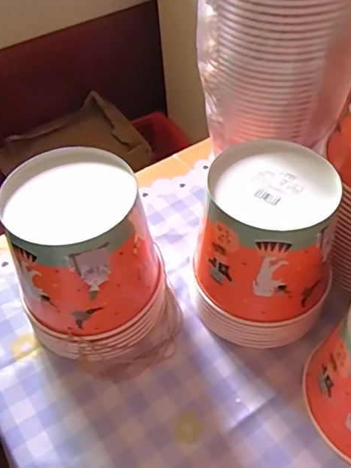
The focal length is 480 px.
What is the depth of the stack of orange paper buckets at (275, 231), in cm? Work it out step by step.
Edge pixels: (266, 139), (266, 348)
Real size ≈ 23.2 cm
Size in the image = 348 − 139 = 209 px
Depth = focal length × real size ÷ size in the image = 480 × 23.2 ÷ 209 = 53.3 cm
